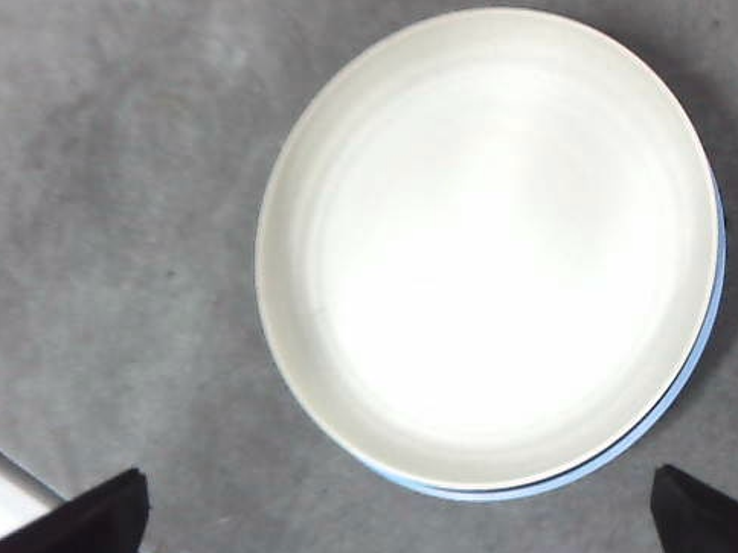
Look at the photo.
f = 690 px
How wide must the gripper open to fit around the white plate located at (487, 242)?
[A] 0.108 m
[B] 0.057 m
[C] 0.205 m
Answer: C
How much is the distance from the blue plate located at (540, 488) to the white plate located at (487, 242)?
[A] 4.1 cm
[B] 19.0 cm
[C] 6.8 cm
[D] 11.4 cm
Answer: D
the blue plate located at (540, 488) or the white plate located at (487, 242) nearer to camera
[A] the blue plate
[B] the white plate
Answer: A
